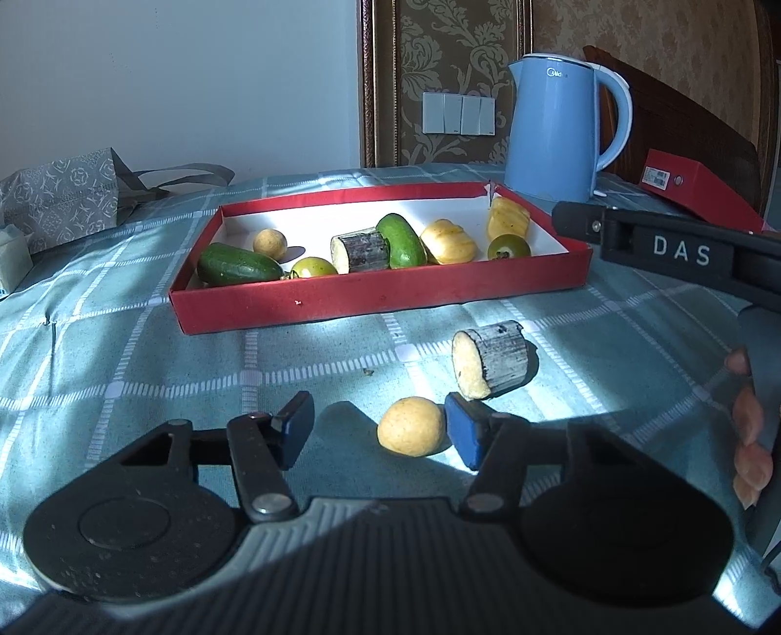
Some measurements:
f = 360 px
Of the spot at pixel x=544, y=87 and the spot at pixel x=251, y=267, the spot at pixel x=544, y=87 is higher.
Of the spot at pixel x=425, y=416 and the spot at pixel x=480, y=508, the spot at pixel x=425, y=416 is lower.
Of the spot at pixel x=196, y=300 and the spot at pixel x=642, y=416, the spot at pixel x=196, y=300 is higher.
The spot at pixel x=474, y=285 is 17 mm above the table.
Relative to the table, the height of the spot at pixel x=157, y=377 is 0 mm.
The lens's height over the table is 140 mm.
